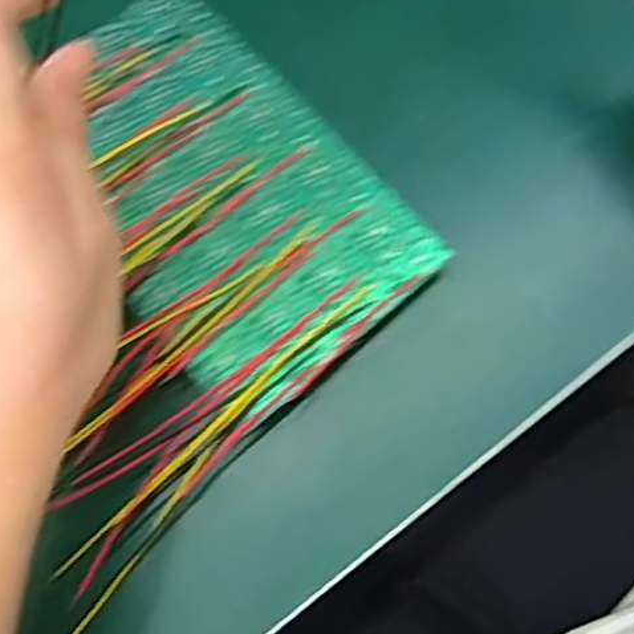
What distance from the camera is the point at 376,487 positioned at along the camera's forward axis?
0.346 meters

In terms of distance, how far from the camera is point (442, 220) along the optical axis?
15.27 inches

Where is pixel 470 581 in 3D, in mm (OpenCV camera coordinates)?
(74, 126, 412)

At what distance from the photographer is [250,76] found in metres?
0.345

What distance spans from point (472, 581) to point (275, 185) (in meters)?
0.217

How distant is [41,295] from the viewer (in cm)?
21.7

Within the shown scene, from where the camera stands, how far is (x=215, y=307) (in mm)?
316

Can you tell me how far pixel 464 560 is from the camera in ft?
1.359

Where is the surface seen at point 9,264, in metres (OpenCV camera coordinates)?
(-0.076, -0.013, 0.211)

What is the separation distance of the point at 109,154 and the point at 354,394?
0.139 metres

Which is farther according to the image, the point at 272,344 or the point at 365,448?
the point at 365,448

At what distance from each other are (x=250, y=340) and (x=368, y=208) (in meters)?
0.068

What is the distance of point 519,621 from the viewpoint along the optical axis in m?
0.401

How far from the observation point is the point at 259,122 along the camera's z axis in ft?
1.117

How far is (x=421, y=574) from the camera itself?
42.2 centimetres

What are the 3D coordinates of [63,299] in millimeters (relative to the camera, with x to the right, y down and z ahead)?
(-66, -5, 221)

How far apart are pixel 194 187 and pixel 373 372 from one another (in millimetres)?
104

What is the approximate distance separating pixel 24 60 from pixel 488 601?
1.054 ft

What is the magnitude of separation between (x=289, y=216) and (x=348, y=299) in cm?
4.1
